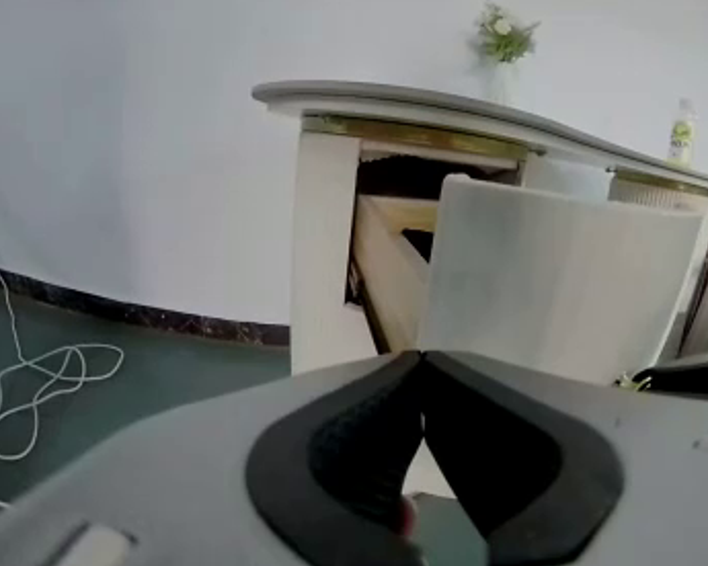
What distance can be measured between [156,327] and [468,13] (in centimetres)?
141.3

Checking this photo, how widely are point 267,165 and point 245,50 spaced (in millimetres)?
325

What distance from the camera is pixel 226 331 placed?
1.047m

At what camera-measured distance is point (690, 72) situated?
63.1cm

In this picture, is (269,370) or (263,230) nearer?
(263,230)

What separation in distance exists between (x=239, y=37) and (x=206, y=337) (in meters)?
0.922

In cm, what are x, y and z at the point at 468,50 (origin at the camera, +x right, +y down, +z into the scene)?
(31.0, -66.1, 67.6)

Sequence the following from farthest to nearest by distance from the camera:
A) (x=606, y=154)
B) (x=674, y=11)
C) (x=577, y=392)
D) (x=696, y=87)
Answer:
(x=696, y=87)
(x=674, y=11)
(x=606, y=154)
(x=577, y=392)

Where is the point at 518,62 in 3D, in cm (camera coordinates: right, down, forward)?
(47.9, -65.4, 68.3)

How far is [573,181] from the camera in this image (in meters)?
0.833

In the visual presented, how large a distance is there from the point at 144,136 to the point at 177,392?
2.442ft

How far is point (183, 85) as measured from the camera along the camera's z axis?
2.362 ft

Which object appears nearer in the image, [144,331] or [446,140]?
[446,140]

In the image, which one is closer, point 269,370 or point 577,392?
point 577,392

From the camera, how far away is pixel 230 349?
1.047m

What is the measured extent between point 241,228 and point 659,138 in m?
1.597

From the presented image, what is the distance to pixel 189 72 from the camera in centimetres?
70.6

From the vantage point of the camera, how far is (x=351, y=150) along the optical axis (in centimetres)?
35.8

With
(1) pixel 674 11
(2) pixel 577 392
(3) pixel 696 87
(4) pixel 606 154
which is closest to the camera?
(2) pixel 577 392

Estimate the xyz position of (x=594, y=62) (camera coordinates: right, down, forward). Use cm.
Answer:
(79.6, -72.0, 66.3)

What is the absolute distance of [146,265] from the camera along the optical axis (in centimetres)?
94.6

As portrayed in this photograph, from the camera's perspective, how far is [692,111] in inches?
15.85
